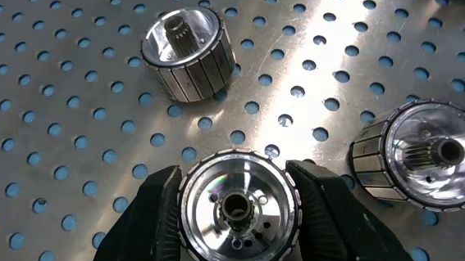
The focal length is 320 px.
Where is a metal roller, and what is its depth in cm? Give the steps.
Location: (187, 49)
Opposite edges: (153, 70), (227, 37)
Apparent span = √((227 − 153)² + (70 − 37)²) = 81 px
Actual span ≈ 3.1 cm
Distance from the camera = focal length × actual span / apparent span = 320 × 3.1 / 81 = 12.2 cm
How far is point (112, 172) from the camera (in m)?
0.131
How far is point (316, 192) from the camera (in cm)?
8.9
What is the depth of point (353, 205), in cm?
7.9
